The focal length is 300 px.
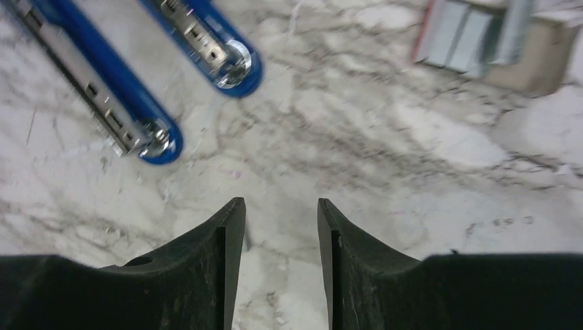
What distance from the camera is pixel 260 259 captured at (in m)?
0.222

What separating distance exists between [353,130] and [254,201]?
85 millimetres

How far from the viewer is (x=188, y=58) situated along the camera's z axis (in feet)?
0.662

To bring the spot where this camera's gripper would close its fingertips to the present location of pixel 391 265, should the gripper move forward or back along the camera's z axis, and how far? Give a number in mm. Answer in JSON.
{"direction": "back", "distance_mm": 82}

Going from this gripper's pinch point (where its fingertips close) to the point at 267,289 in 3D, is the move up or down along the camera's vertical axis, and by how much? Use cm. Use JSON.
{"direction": "down", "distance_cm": 7.4}

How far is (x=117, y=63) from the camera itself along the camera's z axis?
20.2cm

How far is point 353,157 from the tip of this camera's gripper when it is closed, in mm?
72

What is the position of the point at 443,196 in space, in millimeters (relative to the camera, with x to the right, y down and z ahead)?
(100, 20, 196)

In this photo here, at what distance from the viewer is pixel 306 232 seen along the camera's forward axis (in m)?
0.214

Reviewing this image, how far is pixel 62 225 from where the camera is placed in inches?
9.47

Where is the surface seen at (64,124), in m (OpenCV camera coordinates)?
(-0.173, -0.032, 0.223)

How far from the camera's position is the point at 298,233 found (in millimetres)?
215

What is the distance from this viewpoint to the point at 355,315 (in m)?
0.067

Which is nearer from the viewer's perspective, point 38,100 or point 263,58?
point 263,58

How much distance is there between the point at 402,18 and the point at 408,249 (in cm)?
15.0

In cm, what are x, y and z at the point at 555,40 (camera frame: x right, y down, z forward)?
(15.2, -7.3, 17.2)

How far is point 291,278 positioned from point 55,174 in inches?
7.94

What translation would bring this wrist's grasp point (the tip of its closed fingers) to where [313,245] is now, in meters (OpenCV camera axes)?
(0.020, 0.037, 0.066)

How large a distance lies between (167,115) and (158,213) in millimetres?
75

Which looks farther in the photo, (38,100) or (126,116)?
(38,100)

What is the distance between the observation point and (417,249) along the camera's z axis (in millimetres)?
205

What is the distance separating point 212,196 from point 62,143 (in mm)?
125

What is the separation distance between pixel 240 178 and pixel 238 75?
7.0cm

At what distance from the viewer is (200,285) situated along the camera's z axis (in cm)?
7.9
